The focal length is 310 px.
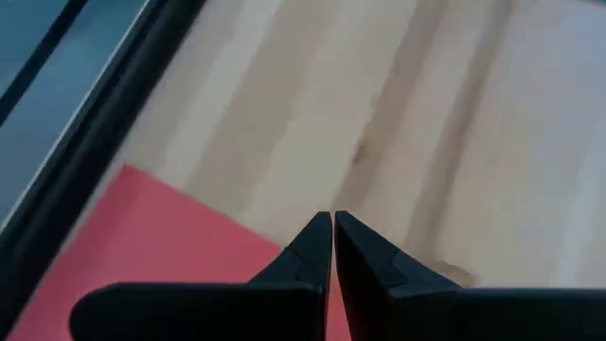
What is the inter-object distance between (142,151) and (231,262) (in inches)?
3.66

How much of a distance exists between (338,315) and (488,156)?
4.90 inches

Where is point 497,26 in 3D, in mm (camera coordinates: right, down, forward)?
(124, -94, 195)

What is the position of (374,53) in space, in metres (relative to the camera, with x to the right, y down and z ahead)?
(0.045, -0.078, 0.198)

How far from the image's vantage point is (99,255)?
0.600ft

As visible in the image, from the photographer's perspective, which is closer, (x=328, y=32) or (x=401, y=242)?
(x=401, y=242)

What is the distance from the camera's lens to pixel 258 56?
205mm

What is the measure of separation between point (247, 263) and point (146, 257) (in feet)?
0.202

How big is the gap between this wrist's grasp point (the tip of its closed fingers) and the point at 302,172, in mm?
78

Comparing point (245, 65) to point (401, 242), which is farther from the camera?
point (245, 65)

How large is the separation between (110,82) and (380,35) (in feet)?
0.575

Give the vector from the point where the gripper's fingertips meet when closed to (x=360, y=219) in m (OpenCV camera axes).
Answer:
(0.021, 0.007, 0.066)

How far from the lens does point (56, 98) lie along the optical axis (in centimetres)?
19.2

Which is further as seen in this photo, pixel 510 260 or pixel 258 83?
pixel 258 83

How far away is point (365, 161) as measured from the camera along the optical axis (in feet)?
0.600

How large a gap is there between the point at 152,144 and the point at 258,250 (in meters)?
0.098

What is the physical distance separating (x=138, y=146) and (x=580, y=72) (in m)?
0.279

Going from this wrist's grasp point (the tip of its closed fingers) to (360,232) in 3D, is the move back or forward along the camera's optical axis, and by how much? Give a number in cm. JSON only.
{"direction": "back", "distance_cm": 2.4}

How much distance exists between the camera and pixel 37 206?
0.176 metres

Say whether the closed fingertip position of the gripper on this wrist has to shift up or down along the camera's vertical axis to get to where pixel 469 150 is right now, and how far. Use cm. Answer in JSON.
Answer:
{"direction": "up", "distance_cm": 3.3}

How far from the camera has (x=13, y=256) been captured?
17.0 cm

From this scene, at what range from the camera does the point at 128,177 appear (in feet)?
0.632

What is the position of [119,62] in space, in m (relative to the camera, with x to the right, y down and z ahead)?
(-0.118, -0.070, 0.192)

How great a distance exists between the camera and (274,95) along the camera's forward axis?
0.648 feet

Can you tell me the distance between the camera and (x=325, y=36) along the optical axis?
0.204 metres
